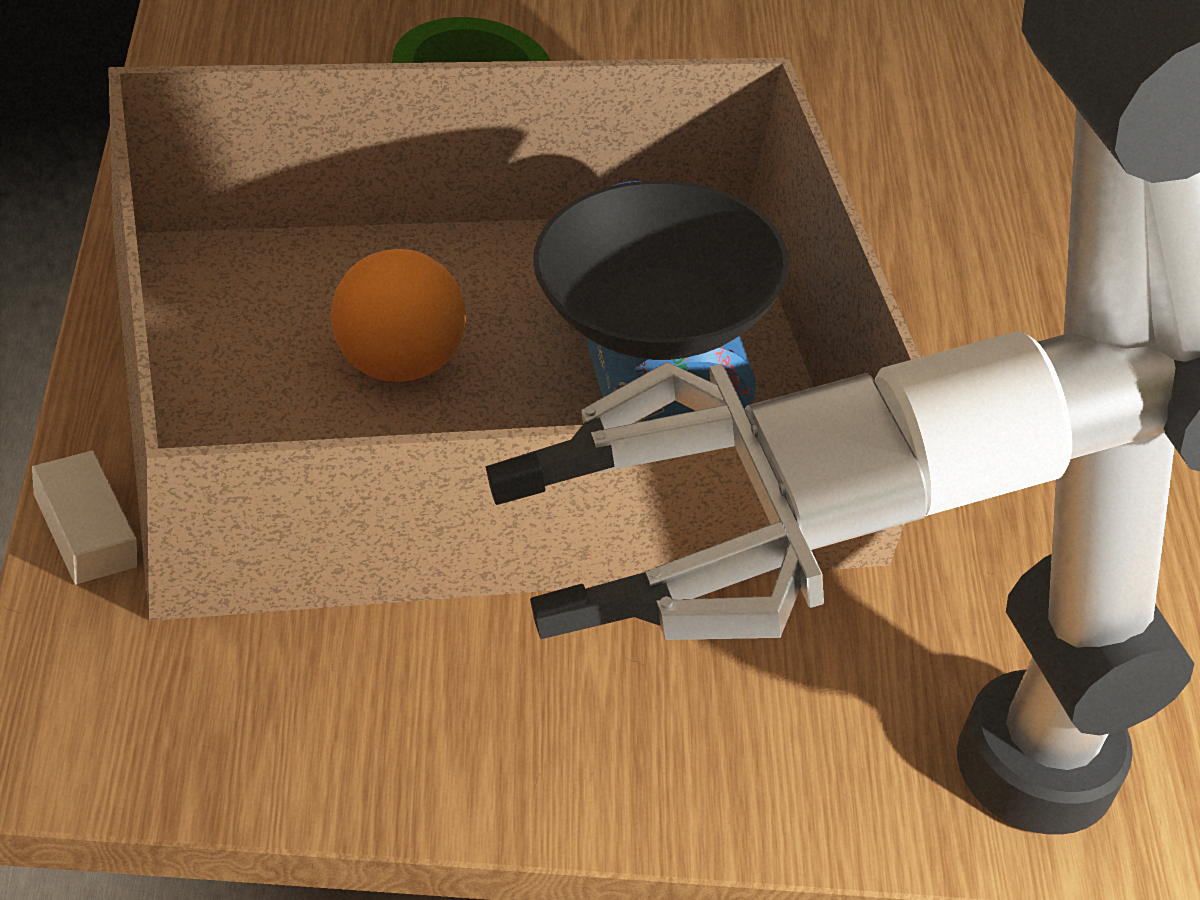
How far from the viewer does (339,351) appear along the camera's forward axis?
1.250 metres

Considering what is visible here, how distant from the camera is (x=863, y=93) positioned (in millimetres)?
1501

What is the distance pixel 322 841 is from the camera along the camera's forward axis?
1025 millimetres

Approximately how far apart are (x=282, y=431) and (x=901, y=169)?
48.3 cm

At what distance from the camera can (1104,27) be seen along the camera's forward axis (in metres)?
0.726

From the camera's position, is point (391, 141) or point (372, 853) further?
point (391, 141)

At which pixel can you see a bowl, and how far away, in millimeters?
(660, 267), 1206 millimeters

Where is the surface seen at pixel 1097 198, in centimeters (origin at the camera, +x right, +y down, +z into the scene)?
(17.9, -9.0, 78.4)

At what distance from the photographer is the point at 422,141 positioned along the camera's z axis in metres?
1.291

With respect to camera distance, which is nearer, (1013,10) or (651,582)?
(651,582)

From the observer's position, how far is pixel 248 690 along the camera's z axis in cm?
108.0

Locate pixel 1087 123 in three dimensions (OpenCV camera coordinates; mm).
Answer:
(171, -114, 762)

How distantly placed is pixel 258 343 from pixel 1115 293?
58.0 centimetres

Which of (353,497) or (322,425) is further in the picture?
(322,425)

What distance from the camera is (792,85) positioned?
1.291 meters

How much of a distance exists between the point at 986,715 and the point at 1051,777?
45mm

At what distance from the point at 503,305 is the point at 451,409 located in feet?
0.312

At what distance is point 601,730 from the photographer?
3.586 feet
